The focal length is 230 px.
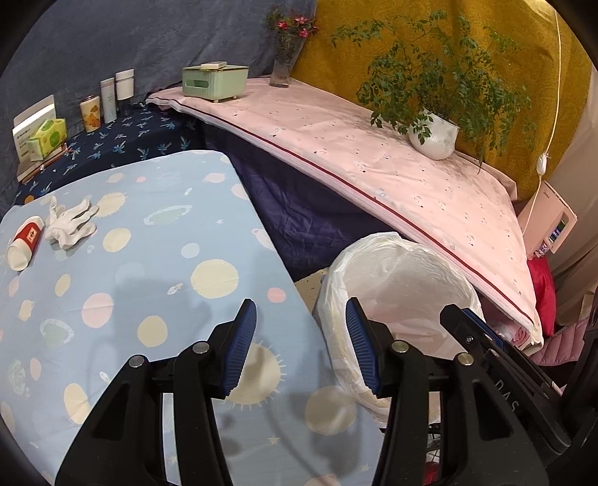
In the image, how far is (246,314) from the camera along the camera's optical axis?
105mm

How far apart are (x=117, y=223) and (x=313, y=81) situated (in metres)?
1.128

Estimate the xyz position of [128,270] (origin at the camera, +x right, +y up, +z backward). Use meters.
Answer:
(-0.204, -0.033, -0.217)

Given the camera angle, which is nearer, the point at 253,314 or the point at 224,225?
the point at 253,314

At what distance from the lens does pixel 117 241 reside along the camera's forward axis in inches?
9.39

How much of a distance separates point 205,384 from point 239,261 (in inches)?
8.08

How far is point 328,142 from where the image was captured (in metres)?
0.467

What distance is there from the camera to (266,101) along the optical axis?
2.129 feet

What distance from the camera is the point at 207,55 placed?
71.8 cm

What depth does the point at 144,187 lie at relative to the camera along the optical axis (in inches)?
12.49

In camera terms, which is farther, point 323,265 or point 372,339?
point 323,265

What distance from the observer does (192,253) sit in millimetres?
255

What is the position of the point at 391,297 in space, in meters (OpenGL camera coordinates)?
(0.166, -0.098, -0.385)

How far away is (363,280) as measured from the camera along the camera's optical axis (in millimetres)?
352

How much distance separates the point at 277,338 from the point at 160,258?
16.5cm

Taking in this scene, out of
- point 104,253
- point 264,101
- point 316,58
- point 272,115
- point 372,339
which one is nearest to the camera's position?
point 372,339

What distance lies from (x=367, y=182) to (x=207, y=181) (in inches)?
10.70
